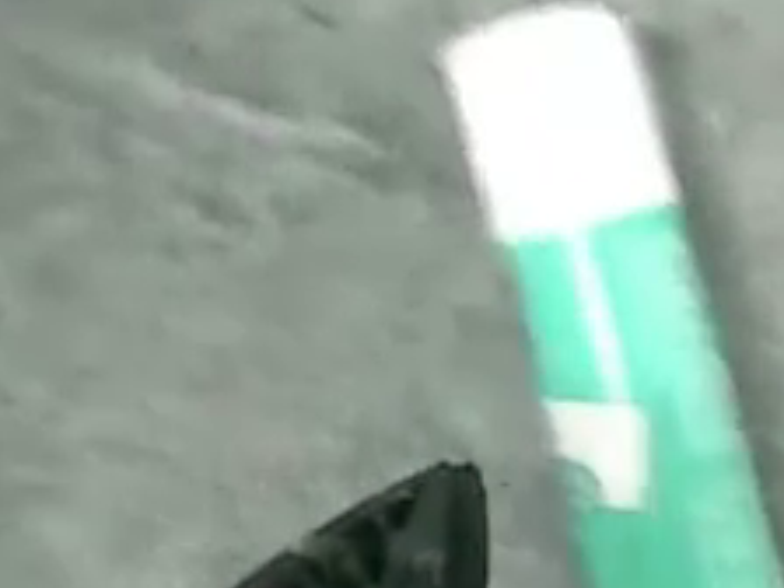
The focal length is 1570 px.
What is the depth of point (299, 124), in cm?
17.9
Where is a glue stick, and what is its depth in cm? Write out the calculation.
Position in the image: (551, 85)
Opposite edges: (552, 426), (727, 377)
Size in pixels = √((727 − 552)² + (426 − 377)²) = 182 px
True size ≈ 2.0 cm
Depth = focal length × true size / size in pixels = 1570 × 2.0 / 182 = 17.3 cm
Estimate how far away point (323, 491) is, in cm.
17.5
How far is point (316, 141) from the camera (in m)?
0.18
